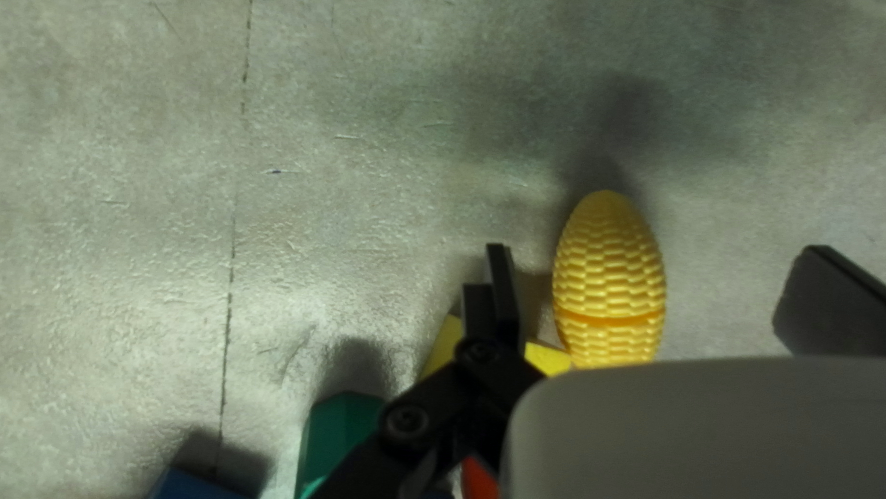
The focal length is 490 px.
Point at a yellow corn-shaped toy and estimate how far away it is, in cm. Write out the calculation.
Pixel: (609, 268)
Edge pixels: (551, 282), (665, 274)
Size in pixels = √((665 - 551)² + (282 - 274)²) = 114 px
True size ≈ 3.6 cm
Distance from the camera = focal length · true size / size in pixels = 490 · 3.6 / 114 = 15.5 cm
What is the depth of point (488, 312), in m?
0.128
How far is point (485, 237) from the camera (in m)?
0.181
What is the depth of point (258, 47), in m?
0.149
